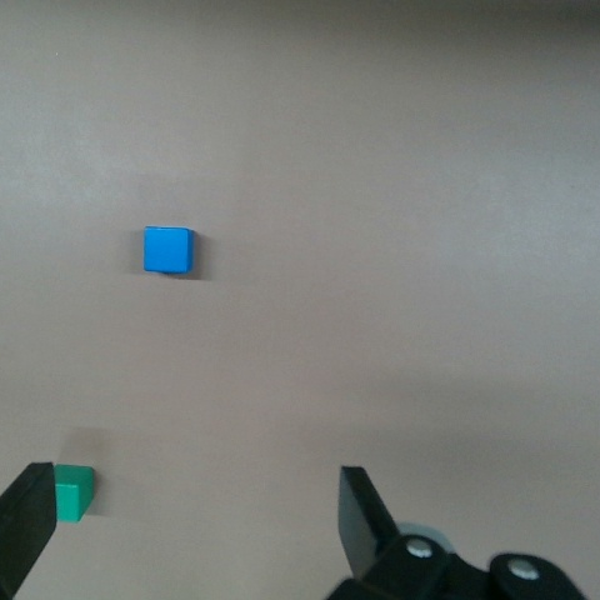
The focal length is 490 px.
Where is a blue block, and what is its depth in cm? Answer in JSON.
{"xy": [169, 244], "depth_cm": 54.7}
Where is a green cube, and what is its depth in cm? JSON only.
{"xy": [74, 480], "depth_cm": 60.3}
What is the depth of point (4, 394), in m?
0.628
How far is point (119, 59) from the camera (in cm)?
56.9
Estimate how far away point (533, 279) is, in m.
0.582
